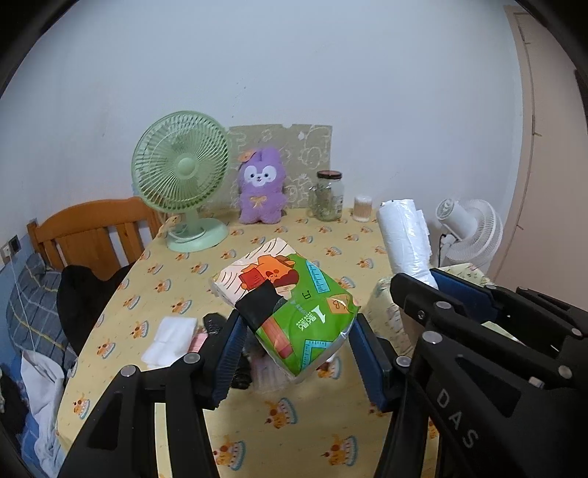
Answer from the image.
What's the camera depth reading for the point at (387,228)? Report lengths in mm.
About 138 mm.
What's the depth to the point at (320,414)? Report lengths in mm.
About 207 mm.
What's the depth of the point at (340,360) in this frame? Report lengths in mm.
About 270 mm.
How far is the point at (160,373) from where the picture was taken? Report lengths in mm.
About 68 mm.
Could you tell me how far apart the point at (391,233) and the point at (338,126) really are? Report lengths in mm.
About 619 mm.
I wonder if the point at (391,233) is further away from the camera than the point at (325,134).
No.
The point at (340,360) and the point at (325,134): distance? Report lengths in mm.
About 623 mm.
